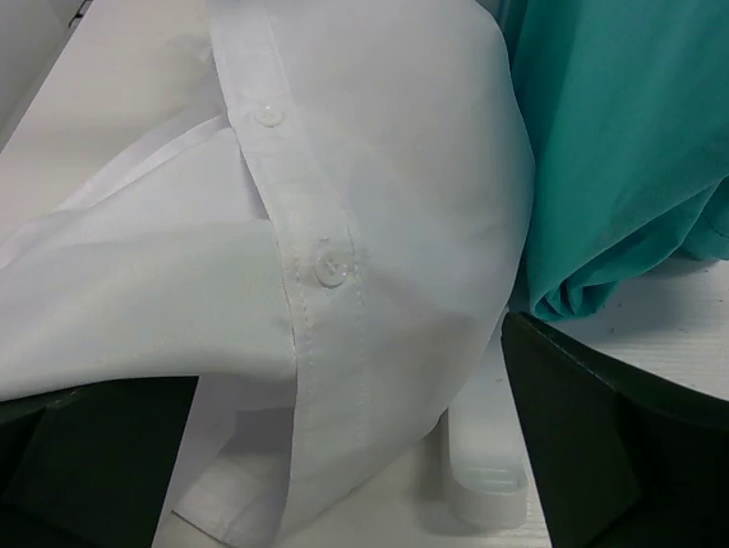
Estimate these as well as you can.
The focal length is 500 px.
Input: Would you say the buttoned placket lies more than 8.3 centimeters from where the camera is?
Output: Yes.
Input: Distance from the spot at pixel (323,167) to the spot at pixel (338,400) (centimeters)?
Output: 6.4
